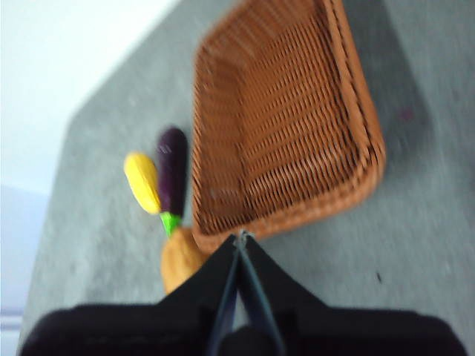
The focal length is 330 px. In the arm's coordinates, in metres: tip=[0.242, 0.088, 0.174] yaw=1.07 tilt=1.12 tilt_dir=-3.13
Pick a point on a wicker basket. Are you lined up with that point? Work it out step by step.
Wicker basket: at (289, 147)
Going straight down, the gripper lands at: (406, 299)
Error right in the picture ≈ -0.070 m
Error up in the picture ≈ 0.150 m
Picture right, in the arm's axes = (cos(yaw), sin(yaw)) = (cos(1.07), sin(1.07)) = (0.480, 0.877)
Picture up, in the arm's axes = (-sin(yaw), cos(yaw)) = (-0.877, 0.480)
Move = error right × picture right + error up × picture up = -0.070 × (0.480, 0.877) + 0.150 × (-0.877, 0.480) = (-0.165, 0.011) m
Goal = tip + move = (0.242, 0.088) + (-0.165, 0.011) = (0.077, 0.099) m
Distance to move = √((-0.165)² + 0.011²) = 0.165 m
Lined up (within 0.02 m)? 0.165 ≥ 0.02, so no
